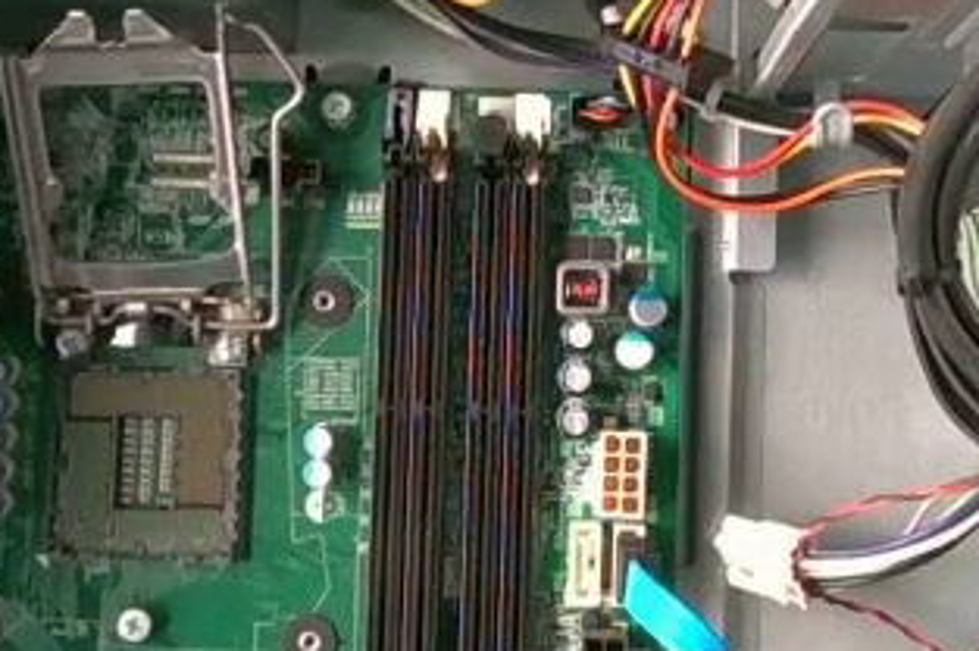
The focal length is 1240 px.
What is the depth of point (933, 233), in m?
0.23
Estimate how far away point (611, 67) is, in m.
0.27
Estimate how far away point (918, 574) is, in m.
0.29
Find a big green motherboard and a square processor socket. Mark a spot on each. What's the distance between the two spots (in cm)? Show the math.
Big green motherboard: at (26, 596), depth: about 26.9 cm
Square processor socket: at (151, 464), depth: about 27.1 cm
Gap across the image: about 4.0 cm
Depth gap = 27.1 - 26.9 = 0.2 cm
Straight-line distance = sqrt(gap across the image^2 + depth gap^2) = sqrt(4.0^2 + 0.2^2) = 4.0 cm
